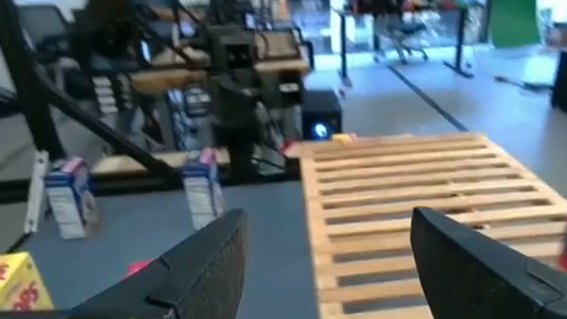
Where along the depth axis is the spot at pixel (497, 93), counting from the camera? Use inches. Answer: 136.7
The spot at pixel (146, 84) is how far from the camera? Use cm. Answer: 163.1
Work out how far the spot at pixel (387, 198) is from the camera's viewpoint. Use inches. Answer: 17.2
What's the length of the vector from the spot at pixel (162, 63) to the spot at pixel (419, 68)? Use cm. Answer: 328.5
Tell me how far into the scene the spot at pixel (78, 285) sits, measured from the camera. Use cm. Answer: 57.5
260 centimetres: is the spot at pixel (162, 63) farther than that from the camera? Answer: Nope.
